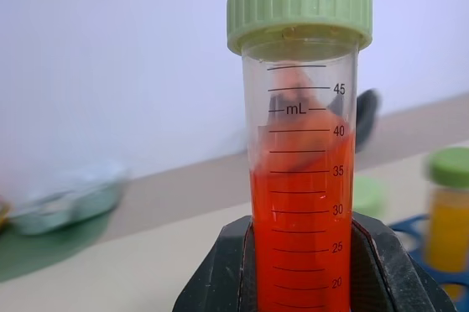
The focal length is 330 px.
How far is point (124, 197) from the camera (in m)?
0.551
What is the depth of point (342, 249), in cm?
8.0
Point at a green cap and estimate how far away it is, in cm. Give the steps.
Location: (254, 13)
Endpoints: (227, 23), (372, 23)
Size in the image = 372 − 227 = 145 px
Physical size ≈ 3.1 cm
Depth = focal length × physical size / size in the image = 330 × 3.1 / 145 = 7.1 cm
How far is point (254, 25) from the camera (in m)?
0.065
